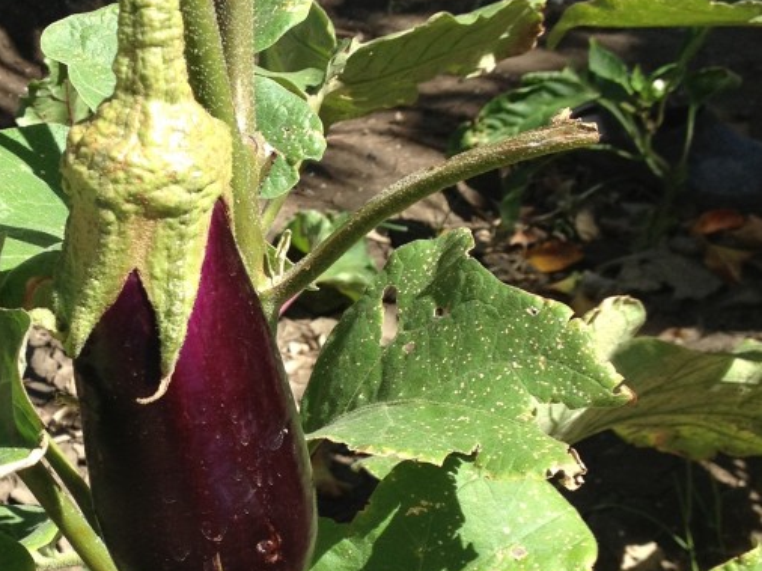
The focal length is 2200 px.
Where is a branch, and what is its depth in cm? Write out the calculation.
Location: (420, 190)
Edge pixels: (262, 293), (586, 122)
Size in the image = √((586 − 262)² + (293 − 122)²) = 366 px
True size ≈ 9.5 cm
Distance = focal length × true size ÷ size in the image = 2200 × 9.5 ÷ 366 = 57.1 cm
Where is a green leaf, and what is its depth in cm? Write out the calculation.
Location: (455, 368)
Edge pixels: (316, 362), (616, 374)
Size in the image = √((616 − 316)² + (374 − 362)²) = 300 px
True size ≈ 8.8 cm
Distance = focal length × true size ÷ size in the image = 2200 × 8.8 ÷ 300 = 64.5 cm
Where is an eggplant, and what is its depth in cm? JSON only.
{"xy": [198, 451], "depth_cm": 57.6}
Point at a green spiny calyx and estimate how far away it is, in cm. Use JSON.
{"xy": [145, 119], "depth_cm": 51.6}
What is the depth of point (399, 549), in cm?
76.0
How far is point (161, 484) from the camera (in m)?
0.583
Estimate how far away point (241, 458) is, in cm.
58.4
